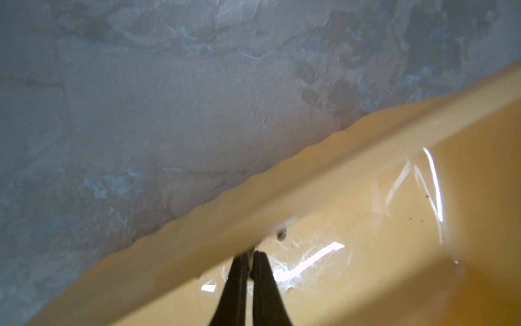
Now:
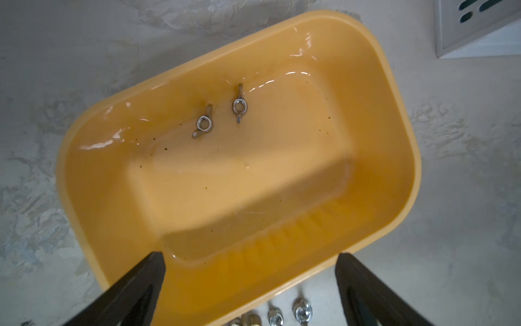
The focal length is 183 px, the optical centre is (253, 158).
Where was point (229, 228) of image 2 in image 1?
out of view
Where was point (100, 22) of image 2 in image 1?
out of view
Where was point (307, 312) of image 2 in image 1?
out of view
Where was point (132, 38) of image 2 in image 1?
[47, 69]
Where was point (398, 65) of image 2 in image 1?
out of view
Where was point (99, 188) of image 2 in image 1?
out of view
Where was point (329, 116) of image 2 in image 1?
[427, 195]
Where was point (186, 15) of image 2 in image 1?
[161, 11]
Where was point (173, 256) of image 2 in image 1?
out of view
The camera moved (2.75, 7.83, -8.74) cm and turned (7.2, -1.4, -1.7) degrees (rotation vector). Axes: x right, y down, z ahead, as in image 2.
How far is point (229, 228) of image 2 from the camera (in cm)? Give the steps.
Match in image 1: out of view, so can't triangulate
Estimated depth: about 18.4 cm
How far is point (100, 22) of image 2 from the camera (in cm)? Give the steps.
Match in image 1: out of view, so can't triangulate
Estimated depth: about 17.0 cm
